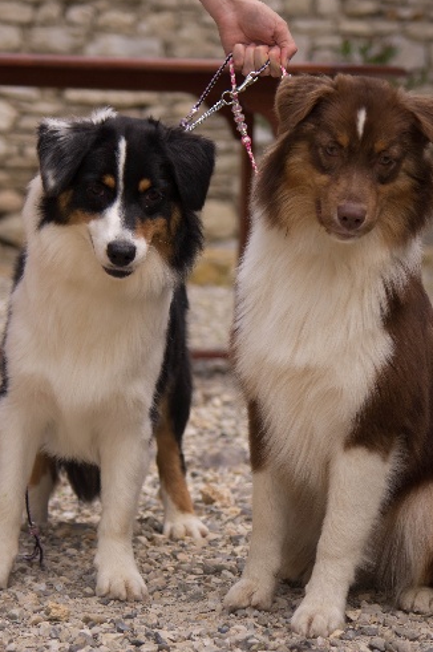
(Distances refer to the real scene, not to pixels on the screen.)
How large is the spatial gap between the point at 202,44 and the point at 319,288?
7.67 m

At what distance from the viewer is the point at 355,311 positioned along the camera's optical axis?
2947 mm

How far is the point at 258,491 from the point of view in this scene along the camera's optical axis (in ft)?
10.4

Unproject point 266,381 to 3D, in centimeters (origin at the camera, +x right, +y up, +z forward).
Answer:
(13, -14, 306)

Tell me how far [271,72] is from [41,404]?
1180mm

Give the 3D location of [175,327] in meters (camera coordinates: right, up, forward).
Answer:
(-0.13, 0.00, 3.69)

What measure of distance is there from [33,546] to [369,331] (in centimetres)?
137

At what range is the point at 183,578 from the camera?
3471 millimetres

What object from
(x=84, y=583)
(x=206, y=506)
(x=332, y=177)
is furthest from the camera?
(x=206, y=506)

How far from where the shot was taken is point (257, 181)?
3.04 metres

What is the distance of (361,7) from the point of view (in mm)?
10395

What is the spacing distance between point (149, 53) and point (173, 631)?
7.98m

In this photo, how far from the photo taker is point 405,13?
410 inches

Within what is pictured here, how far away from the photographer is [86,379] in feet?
10.6

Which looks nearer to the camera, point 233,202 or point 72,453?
point 72,453

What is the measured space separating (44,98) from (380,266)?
7.83m

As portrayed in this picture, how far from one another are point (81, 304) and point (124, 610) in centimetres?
83

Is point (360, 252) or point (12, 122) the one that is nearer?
point (360, 252)

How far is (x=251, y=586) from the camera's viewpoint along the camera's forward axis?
3139mm

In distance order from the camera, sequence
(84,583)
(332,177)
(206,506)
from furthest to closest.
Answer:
(206,506)
(84,583)
(332,177)

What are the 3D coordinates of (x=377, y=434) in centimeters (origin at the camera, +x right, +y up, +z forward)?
(40, -27, 294)

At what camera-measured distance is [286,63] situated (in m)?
3.50

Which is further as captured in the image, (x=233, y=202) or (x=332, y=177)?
(x=233, y=202)
